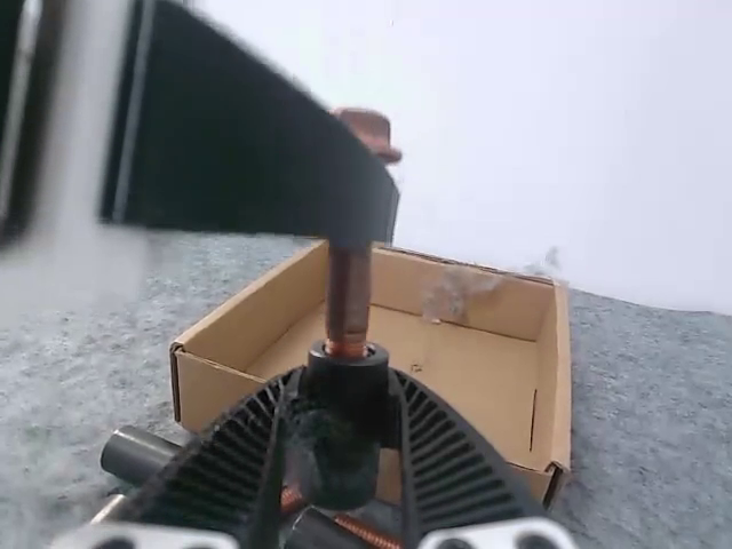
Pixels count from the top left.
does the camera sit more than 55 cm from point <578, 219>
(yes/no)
No.
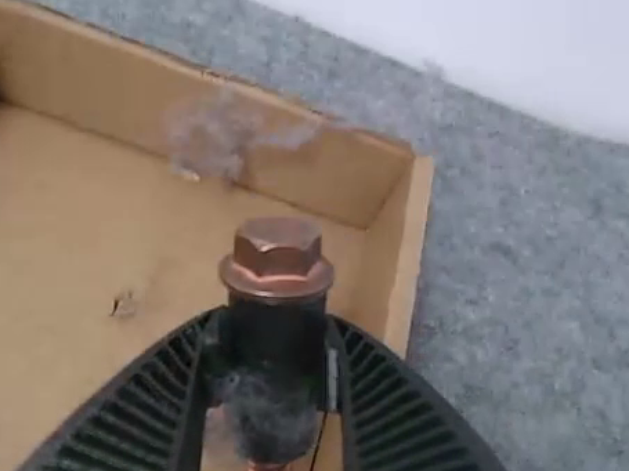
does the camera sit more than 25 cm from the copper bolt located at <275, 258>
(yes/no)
No.
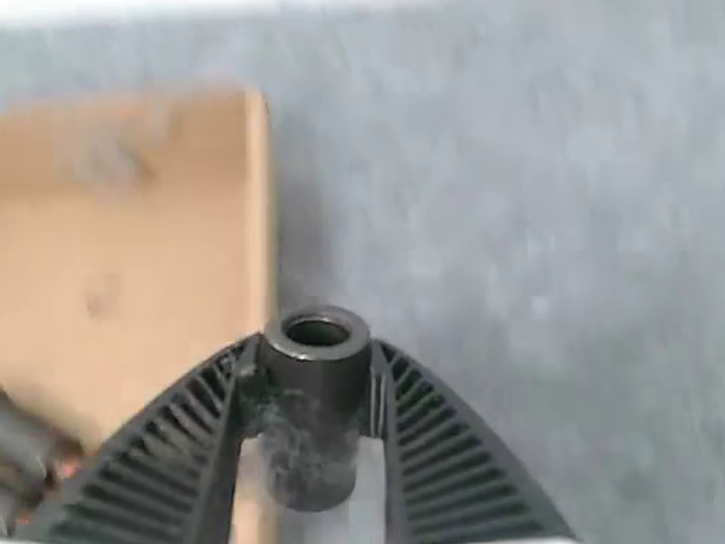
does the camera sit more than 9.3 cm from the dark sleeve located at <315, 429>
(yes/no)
Yes.
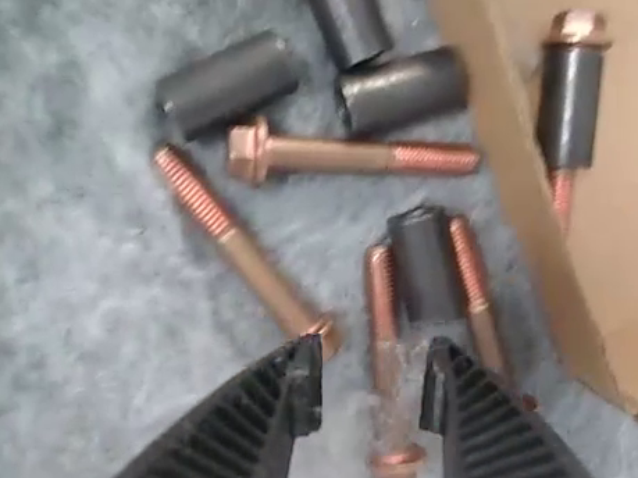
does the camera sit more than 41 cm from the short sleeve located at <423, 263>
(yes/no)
No.
